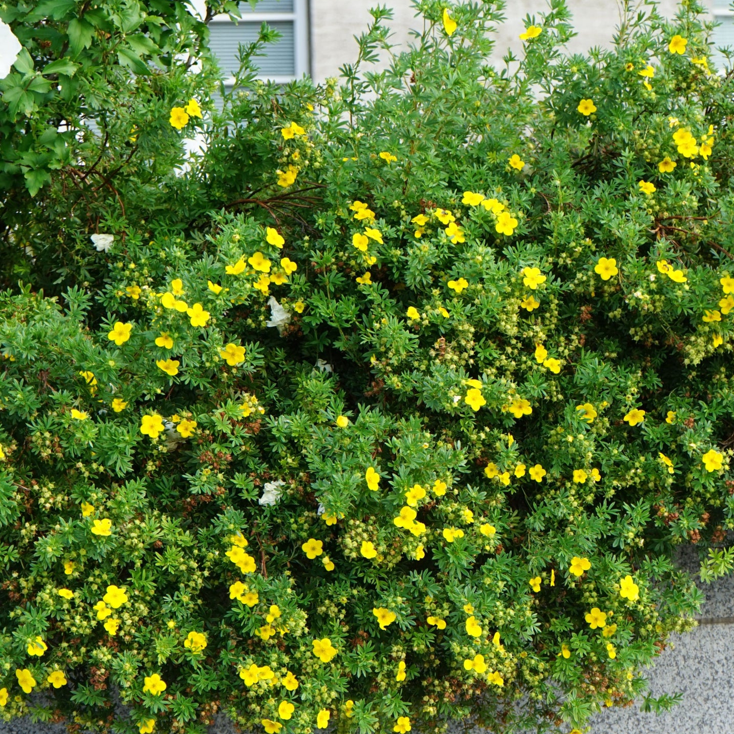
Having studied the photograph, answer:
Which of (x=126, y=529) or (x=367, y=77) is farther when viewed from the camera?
(x=367, y=77)

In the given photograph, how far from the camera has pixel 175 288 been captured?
1.96 metres

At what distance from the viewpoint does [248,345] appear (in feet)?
7.46

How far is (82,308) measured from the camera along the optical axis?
7.22ft

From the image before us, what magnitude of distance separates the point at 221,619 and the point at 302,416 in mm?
434

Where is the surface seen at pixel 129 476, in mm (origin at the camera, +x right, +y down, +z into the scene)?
(-474, 219, 2127)

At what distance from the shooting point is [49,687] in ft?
7.09

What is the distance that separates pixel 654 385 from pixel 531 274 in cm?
42

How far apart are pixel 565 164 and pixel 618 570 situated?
92 centimetres

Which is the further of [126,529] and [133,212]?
[133,212]

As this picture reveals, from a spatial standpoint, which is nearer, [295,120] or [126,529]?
[126,529]

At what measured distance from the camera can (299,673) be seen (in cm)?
202

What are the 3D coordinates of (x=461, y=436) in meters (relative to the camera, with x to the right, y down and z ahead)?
(0.20, 0.15, 2.17)

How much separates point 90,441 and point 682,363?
1.29 meters

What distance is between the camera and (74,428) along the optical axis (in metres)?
1.94

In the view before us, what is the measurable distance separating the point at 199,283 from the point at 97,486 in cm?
44

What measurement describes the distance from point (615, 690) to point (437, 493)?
62 cm

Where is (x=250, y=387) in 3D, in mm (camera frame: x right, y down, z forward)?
(-247, 44, 2240)

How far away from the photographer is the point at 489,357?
2141mm

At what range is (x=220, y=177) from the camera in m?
2.42

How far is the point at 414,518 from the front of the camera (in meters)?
1.97
